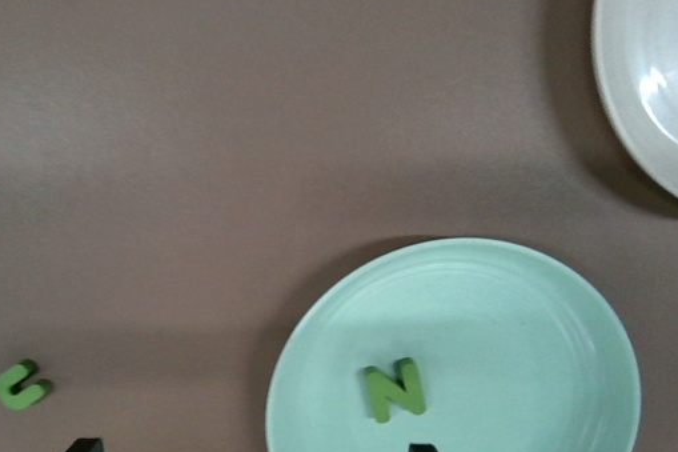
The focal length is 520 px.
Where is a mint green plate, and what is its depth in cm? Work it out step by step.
Pixel: (525, 332)
Edges: (266, 435), (637, 368)
Size in the image = √((637 − 266)² + (435 − 368)²) = 377 px
True size ≈ 19.7 cm
Depth = focal length × true size / size in the image = 520 × 19.7 / 377 = 27.2 cm
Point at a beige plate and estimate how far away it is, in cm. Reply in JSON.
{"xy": [660, 66], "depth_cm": 25.5}
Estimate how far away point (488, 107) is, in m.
0.266
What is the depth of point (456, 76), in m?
0.263
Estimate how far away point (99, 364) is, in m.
0.296
